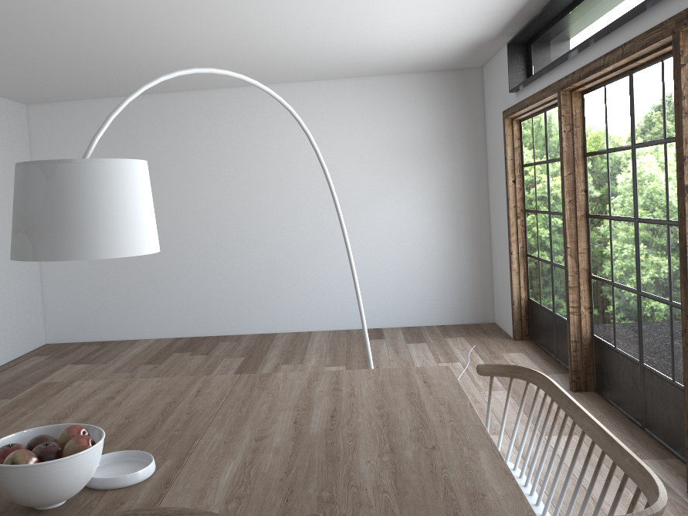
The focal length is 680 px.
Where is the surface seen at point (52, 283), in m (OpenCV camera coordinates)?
(-3.45, 0.30, 7.87)

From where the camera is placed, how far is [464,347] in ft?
22.0

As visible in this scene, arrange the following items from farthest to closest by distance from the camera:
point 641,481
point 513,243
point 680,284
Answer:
point 513,243
point 680,284
point 641,481

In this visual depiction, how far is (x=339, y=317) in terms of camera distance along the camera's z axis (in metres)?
7.87

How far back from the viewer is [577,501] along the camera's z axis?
339cm

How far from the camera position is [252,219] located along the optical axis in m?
7.77

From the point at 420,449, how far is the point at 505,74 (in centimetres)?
521

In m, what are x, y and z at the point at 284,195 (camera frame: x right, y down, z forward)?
(-0.68, -0.71, 7.75)

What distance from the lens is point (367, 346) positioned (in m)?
3.15

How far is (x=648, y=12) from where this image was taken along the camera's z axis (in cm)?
349

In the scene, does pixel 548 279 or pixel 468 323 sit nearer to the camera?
pixel 548 279

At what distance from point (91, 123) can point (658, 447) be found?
21.4 ft

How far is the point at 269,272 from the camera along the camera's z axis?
7.83 m

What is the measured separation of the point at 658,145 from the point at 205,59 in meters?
3.91

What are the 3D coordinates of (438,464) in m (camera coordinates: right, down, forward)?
(0.27, 0.58, 1.98)

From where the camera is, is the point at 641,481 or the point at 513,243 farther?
the point at 513,243

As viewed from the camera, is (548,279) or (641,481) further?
(548,279)

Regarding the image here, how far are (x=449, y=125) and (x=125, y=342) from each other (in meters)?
4.43

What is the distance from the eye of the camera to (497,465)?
196 cm

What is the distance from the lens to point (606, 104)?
451cm

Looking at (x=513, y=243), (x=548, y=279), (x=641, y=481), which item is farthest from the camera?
(x=513, y=243)

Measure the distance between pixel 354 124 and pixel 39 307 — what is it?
4236 mm

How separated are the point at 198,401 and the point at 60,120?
6.09 metres
